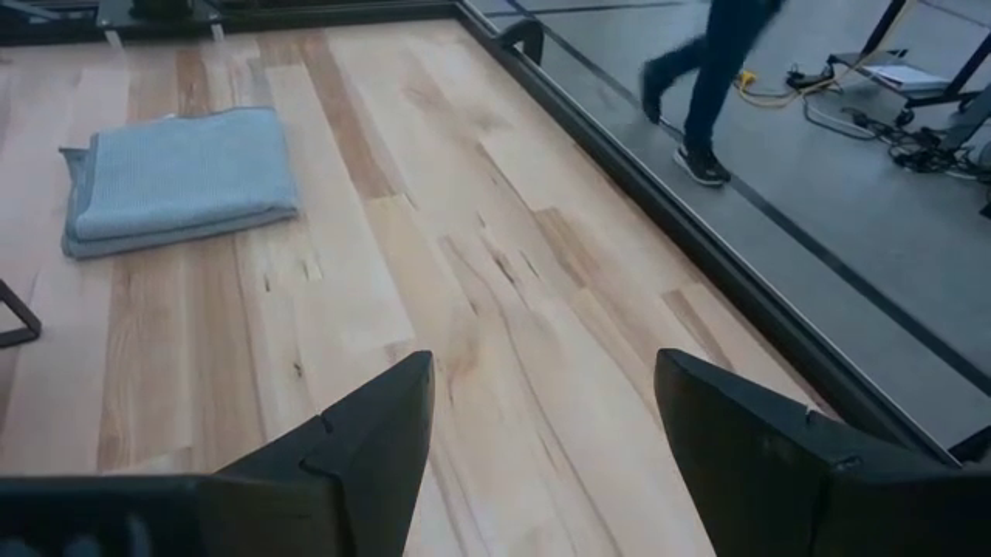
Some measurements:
Input: By how much should the gripper move forward to bring its tips level with the grey cloth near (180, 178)? In centimeters, please.
Output: about 29.4 cm
Input: Sideways, where's the grey cloth compared to the fingertips? In centimeters, please.
Output: left by 25.6 cm
